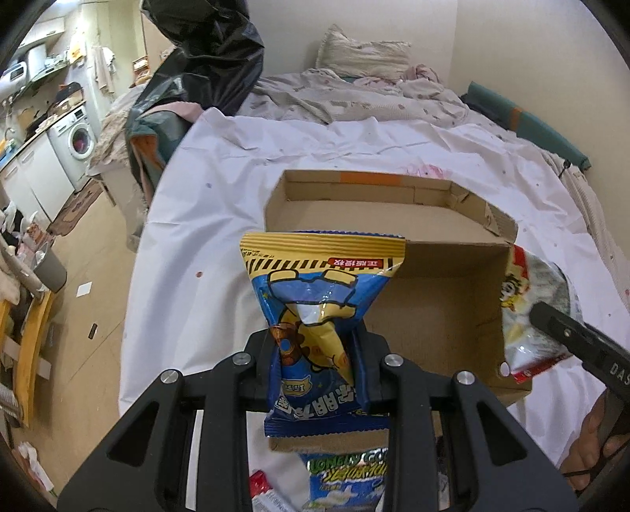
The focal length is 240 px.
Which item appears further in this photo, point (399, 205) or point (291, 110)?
point (291, 110)

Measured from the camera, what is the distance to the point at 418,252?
0.233m

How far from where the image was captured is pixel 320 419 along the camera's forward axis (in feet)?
0.303

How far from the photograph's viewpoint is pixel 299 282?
93 millimetres

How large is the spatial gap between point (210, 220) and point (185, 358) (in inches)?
9.04

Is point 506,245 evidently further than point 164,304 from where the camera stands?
No

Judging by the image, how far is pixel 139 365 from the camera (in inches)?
9.48

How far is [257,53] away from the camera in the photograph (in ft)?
1.779

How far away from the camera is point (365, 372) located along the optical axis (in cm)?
7.4

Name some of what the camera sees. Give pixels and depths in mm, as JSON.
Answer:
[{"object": "blue-and-yellow snack bag", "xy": [315, 315], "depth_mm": 84}, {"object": "cardboard box", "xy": [433, 307], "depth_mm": 293}]

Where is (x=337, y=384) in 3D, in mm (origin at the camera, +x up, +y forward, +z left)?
(-54, 88, -9)

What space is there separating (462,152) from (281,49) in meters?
1.203

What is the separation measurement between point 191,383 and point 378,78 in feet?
5.307

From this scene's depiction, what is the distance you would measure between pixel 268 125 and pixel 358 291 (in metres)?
0.653

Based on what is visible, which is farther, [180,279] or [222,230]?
[222,230]

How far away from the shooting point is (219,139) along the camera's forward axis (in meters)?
0.461

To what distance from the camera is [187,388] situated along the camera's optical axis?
0.210ft

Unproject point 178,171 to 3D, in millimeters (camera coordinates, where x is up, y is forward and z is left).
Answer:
(149, 375, 252)
